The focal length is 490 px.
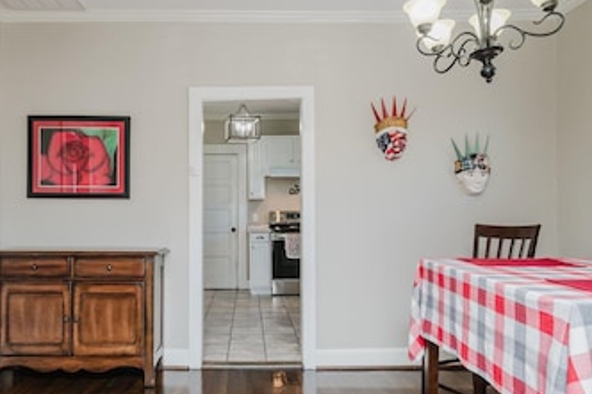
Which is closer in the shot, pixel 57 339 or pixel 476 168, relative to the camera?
pixel 57 339

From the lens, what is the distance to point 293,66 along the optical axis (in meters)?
3.60

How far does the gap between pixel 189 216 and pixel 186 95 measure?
0.87m

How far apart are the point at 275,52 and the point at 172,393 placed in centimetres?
243

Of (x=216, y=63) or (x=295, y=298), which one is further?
(x=295, y=298)

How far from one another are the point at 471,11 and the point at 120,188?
2788mm

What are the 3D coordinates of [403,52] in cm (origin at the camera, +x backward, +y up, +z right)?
(-363, 102, 76)

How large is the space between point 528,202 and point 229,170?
4.47 metres

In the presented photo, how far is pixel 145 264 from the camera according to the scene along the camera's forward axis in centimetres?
302

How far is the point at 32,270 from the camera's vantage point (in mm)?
2996

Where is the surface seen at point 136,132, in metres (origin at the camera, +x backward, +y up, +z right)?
(-3.51, 0.46, -1.16)

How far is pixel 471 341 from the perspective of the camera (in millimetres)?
1913

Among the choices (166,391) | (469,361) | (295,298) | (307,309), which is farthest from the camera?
(295,298)

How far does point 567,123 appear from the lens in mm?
3583

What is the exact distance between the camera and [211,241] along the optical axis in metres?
7.14

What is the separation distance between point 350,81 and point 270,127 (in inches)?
151

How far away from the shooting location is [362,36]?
143 inches

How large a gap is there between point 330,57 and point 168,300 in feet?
6.92

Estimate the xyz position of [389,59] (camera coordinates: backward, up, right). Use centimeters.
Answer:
(-364, 98, 66)

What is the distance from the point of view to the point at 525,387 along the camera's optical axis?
1.51 metres

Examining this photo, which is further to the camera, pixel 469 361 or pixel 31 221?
pixel 31 221

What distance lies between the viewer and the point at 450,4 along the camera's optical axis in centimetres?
350

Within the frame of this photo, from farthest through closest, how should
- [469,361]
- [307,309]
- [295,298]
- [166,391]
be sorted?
[295,298] > [307,309] > [166,391] > [469,361]
